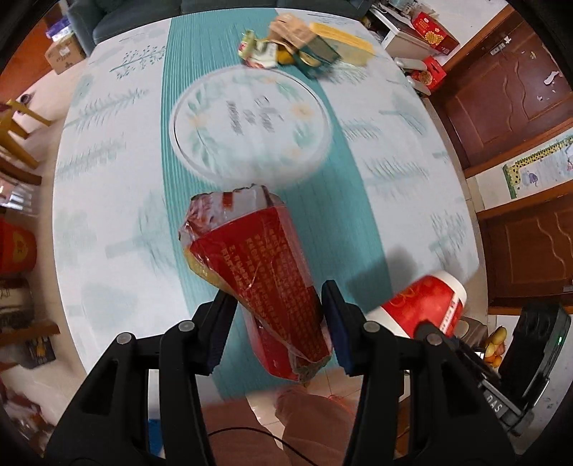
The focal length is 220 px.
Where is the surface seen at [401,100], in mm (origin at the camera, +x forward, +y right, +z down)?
(328, 232, -243)

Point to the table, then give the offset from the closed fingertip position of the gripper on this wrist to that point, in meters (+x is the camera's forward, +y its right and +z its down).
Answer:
(394,150), offset (0.159, 0.171, -0.150)

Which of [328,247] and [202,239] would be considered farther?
[328,247]

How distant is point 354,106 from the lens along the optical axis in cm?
29.4

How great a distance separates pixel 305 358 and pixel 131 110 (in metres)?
0.35

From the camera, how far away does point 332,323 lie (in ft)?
0.30

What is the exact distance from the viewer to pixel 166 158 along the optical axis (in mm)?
225

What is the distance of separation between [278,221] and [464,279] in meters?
0.38

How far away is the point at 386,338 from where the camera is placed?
67 mm

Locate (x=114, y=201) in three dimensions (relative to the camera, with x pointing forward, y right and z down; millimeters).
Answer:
(204, -196, -29)

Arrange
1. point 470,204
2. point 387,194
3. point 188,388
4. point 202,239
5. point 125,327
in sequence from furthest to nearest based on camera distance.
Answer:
point 470,204
point 387,194
point 125,327
point 202,239
point 188,388

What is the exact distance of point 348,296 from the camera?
0.23 m

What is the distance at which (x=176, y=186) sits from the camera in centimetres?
22.1

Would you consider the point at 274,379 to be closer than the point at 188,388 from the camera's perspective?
No

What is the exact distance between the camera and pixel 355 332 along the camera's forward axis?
75 millimetres

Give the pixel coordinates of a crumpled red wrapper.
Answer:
(257, 272)

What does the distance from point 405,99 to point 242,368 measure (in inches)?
20.07

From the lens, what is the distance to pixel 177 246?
8.25 inches

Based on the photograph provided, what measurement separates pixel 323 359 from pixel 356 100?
13.78 inches
